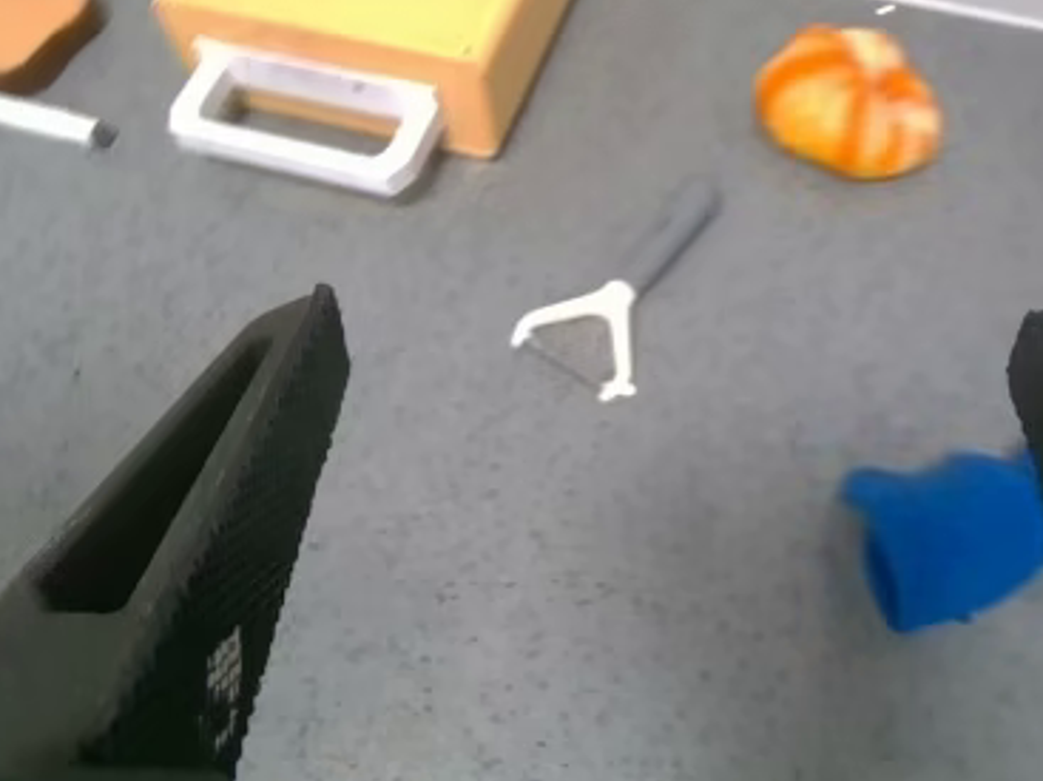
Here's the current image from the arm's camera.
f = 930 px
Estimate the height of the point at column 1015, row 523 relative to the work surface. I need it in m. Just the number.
0.05
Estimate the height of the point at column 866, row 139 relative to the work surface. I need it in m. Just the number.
0.03
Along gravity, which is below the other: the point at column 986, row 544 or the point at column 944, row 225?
point at column 944, row 225
